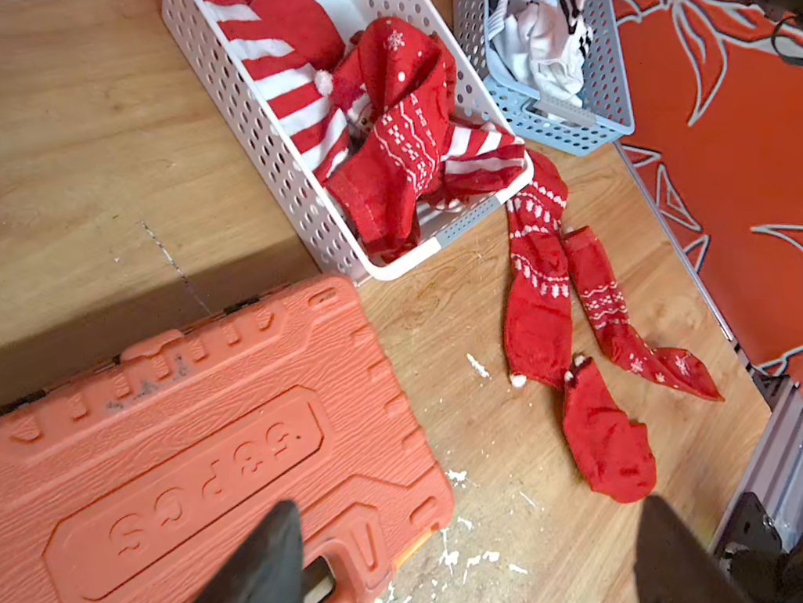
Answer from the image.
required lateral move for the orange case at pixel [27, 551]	Left
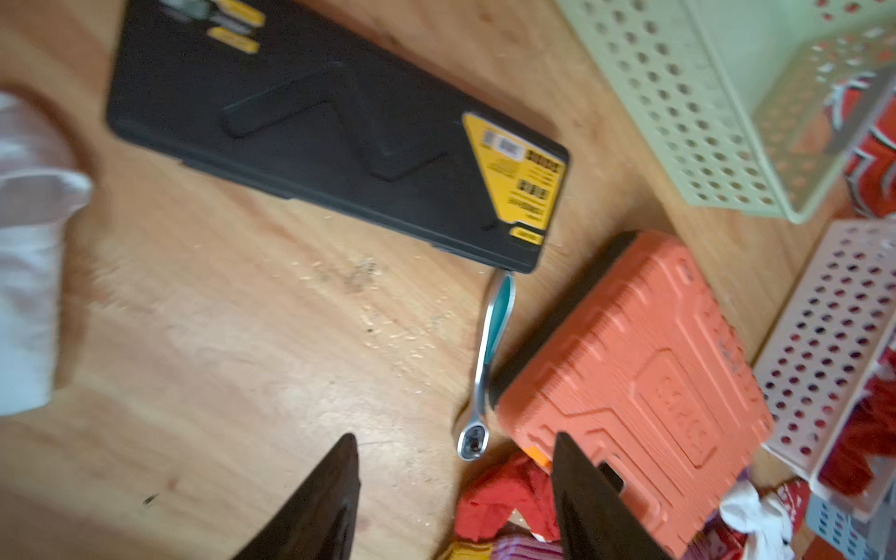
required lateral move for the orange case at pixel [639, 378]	Right
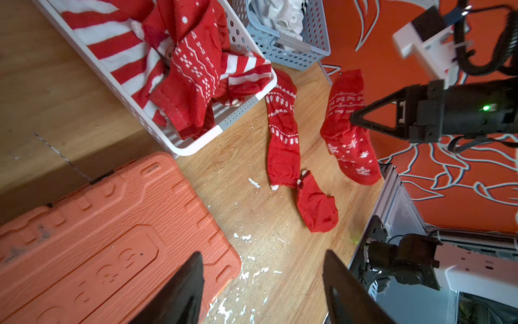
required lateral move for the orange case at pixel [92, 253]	Left
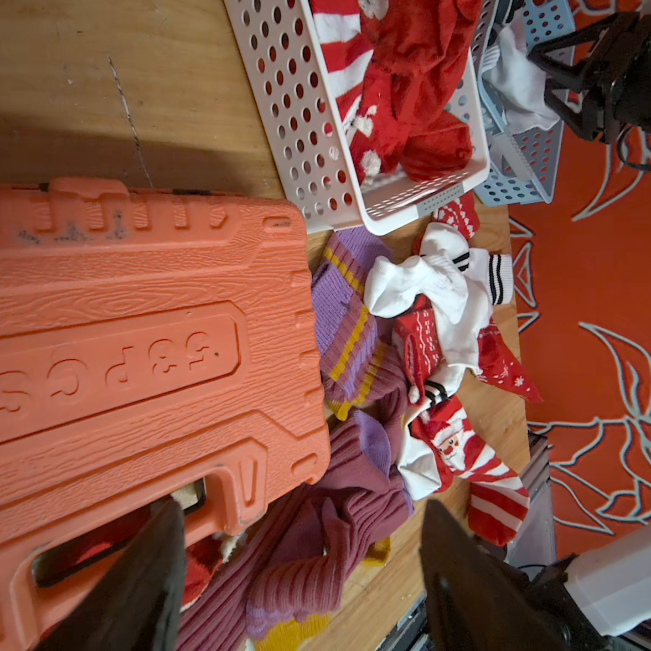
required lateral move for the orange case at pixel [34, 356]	Left
